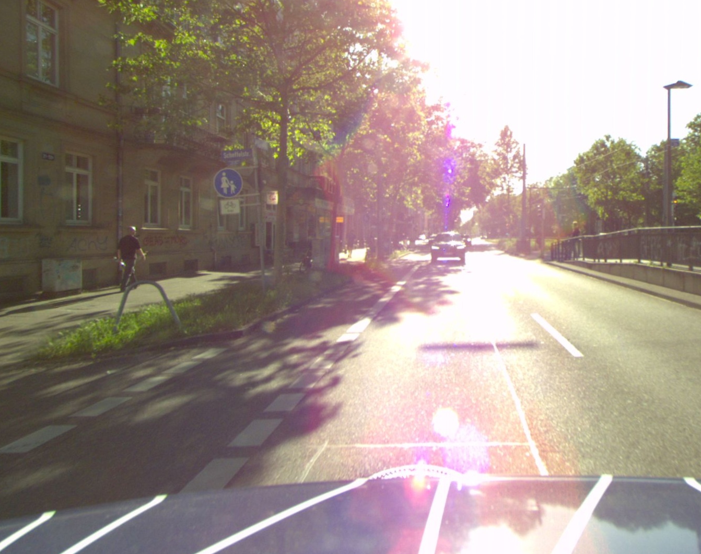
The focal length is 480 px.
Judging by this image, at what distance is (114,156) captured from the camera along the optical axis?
15.2m

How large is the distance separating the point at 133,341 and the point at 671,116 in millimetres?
11998

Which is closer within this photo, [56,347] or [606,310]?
[56,347]

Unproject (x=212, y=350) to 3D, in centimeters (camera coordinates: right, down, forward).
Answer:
(-192, 107, 783)

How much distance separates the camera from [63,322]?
10743 mm

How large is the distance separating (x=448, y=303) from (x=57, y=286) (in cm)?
927

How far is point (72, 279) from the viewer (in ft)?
44.0

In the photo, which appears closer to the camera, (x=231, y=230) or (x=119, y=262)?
(x=119, y=262)

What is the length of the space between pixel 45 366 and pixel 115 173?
30.8 ft

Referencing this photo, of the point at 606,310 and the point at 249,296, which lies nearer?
the point at 606,310

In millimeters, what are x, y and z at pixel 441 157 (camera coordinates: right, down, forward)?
(6280, -7985, 30612)

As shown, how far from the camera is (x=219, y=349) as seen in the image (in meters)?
7.86

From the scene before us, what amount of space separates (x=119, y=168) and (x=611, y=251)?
15140 millimetres

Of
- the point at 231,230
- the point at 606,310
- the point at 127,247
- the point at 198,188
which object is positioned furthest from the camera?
the point at 231,230

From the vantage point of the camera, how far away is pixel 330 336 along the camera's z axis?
8310 mm

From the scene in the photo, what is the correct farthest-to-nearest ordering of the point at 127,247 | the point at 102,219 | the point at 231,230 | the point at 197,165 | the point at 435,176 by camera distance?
the point at 435,176
the point at 231,230
the point at 197,165
the point at 102,219
the point at 127,247

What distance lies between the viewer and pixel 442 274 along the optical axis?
738 inches

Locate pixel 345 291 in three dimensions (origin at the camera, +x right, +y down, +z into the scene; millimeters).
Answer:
(50, 406, 14554)

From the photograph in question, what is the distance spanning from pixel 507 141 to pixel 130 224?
42723mm

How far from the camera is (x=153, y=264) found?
17017mm

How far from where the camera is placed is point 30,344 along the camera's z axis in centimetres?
907

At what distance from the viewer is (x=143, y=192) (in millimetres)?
16508

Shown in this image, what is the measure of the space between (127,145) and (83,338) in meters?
9.23
